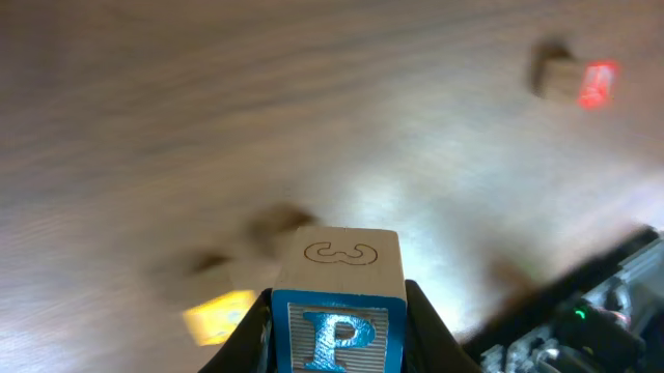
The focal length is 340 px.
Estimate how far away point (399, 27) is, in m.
0.193
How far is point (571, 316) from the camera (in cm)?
39.2
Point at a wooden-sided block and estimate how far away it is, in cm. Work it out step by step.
Location: (339, 288)
Edge pixels: (272, 299), (406, 299)
Apparent span = 406 - 272 = 134 px
True span ≈ 2.9 cm
Distance = focal length * true span / apparent span = 340 * 2.9 / 134 = 7.4 cm
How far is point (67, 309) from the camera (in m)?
0.178
